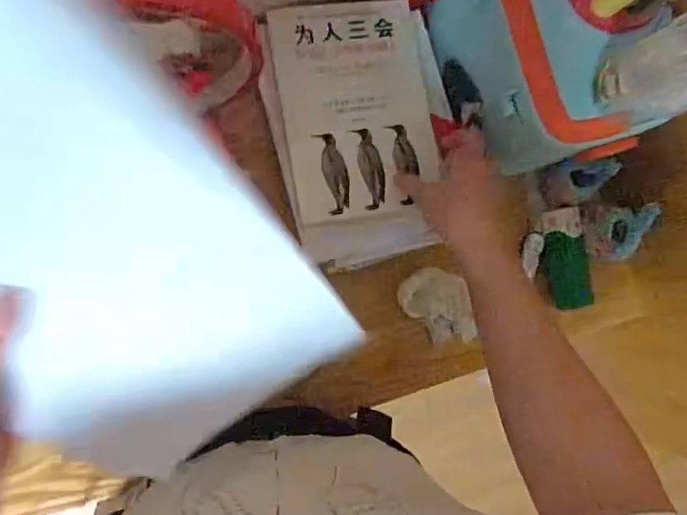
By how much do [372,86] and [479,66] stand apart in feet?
0.329

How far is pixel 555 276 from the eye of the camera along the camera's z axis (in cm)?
62.0

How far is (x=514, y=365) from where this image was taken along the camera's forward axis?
442 mm

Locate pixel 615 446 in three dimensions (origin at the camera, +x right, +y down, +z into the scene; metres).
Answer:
(0.181, 0.127, 0.394)

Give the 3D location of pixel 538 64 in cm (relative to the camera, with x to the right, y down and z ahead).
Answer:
(15.9, -16.0, 47.6)

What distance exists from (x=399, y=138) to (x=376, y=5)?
0.136 meters

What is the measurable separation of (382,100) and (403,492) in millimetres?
359

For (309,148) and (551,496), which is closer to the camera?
(551,496)

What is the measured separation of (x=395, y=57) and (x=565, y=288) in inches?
11.85

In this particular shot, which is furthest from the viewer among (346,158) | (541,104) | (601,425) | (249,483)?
(346,158)

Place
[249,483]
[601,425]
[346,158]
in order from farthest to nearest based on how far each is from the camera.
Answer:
[346,158] → [601,425] → [249,483]

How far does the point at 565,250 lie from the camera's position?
0.612m

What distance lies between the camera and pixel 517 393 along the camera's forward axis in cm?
43.8

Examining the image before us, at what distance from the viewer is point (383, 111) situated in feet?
1.807

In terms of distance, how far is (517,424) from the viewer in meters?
0.434

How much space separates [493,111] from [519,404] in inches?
10.19

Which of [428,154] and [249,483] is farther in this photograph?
[428,154]

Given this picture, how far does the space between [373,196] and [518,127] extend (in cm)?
14.0

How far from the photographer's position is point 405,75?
0.564m

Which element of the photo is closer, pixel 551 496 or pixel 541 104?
pixel 551 496

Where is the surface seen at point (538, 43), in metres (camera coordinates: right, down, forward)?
(0.158, -0.176, 0.474)

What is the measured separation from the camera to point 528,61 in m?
0.478

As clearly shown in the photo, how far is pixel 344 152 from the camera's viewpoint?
0.536m
